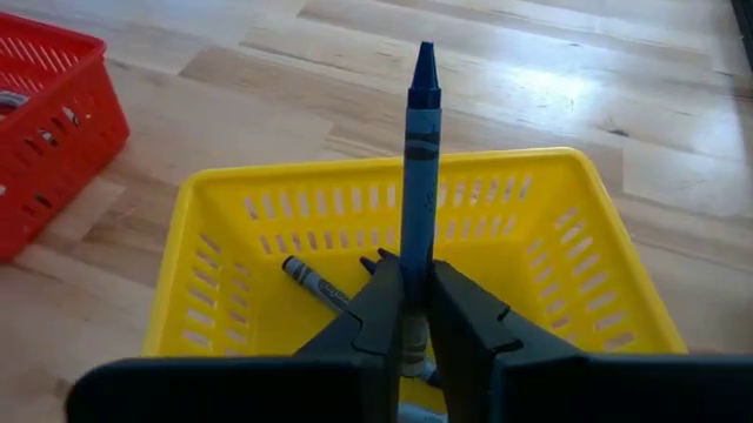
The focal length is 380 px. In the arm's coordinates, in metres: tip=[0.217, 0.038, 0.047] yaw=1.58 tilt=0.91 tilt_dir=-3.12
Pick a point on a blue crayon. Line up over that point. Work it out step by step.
Blue crayon: pixel (418, 176)
Where the gripper would land: (421, 277)
Offset right in the image ≈ -0.003 m
Offset up in the image ≈ 0.014 m
Image right, in the arm's axes = (cos(yaw), sin(yaw)) = (cos(1.58), sin(1.58)) = (-0.009, 1.000)
Image up, in the arm's axes = (-sin(yaw), cos(yaw)) = (-1.000, -0.009)
Move = offset right × image right + offset up × image up = -0.003 × (-0.009, 1.000) + 0.014 × (-1.000, -0.009) = (-0.014, -0.003) m
Target = tip + move = (0.217, 0.038) + (-0.014, -0.003) = (0.203, 0.035) m
Length of the move = √((-0.014)² + (-0.003)²) = 0.014 m
Lined up to begin with (within 0.02 m)? 0.014 < 0.02, so yes
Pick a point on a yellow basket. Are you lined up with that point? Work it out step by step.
Yellow basket: pixel (553, 213)
Where the gripper would land: (421, 277)
Offset right in the image ≈ 0.059 m
Offset up in the image ≈ 0.041 m
Image right, in the arm's axes = (cos(yaw), sin(yaw)) = (cos(1.58), sin(1.58)) = (-0.009, 1.000)
Image up, in the arm's axes = (-sin(yaw), cos(yaw)) = (-1.000, -0.009)
Move = offset right × image right + offset up × image up = 0.059 × (-0.009, 1.000) + 0.041 × (-1.000, -0.009) = (-0.042, 0.059) m
Target = tip + move = (0.217, 0.038) + (-0.042, 0.059) = (0.175, 0.097) m
Length of the move = √((-0.042)² + 0.059²) = 0.072 m
Lined up (within 0.02 m)? 0.072 ≥ 0.02, so no
